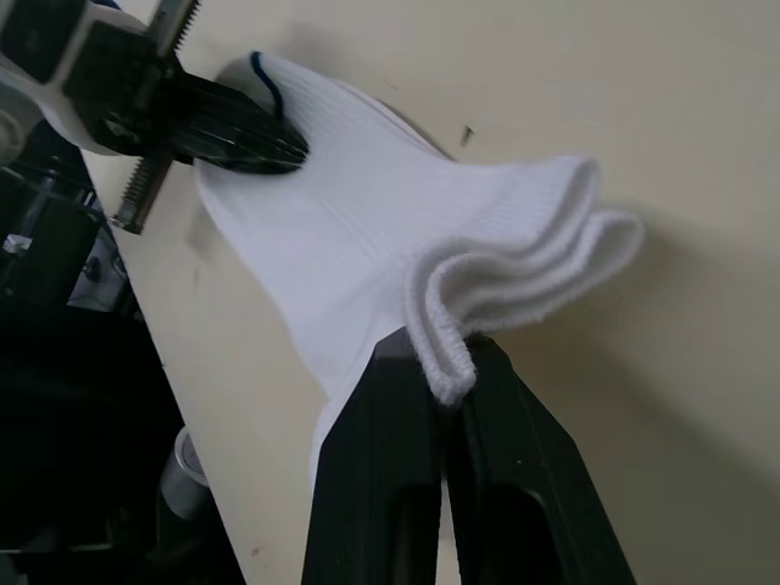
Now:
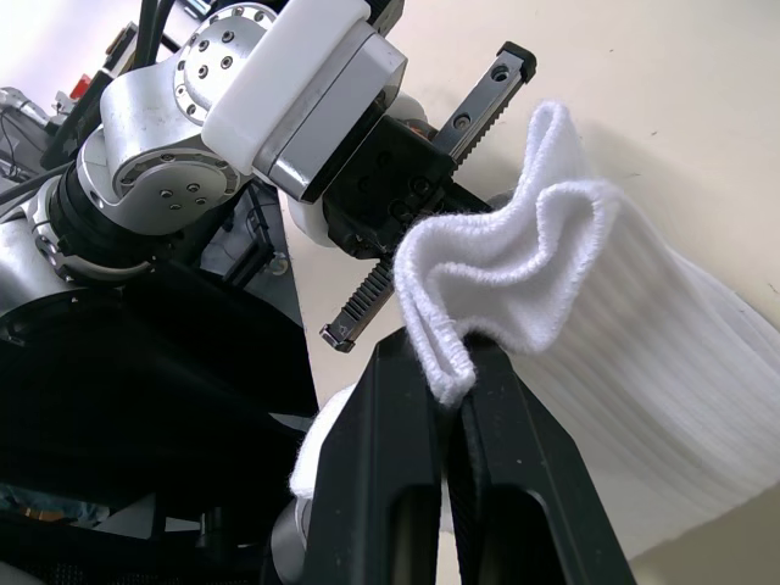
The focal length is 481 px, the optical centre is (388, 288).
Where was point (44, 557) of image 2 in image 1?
out of view
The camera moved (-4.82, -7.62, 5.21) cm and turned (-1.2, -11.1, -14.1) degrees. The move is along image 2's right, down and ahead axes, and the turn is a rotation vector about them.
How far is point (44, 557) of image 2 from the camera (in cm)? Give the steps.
Match in image 1: out of view, so can't triangulate
Depth by eye ≈ 36.0 cm
